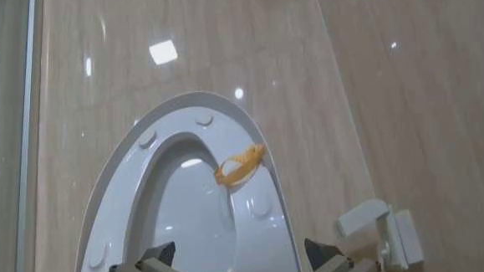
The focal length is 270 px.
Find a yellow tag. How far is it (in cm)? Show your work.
Position in the image: (249, 160)
Endpoints: (216, 181), (263, 154)
Size in pixels = √((263 − 216)² + (181 − 154)²) = 54 px
Real size ≈ 9.2 cm
Distance = focal length × real size ÷ size in pixels = 270 × 9.2 ÷ 54 = 46.0 cm
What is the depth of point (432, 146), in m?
0.45
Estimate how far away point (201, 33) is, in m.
0.98
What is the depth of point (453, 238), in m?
0.43
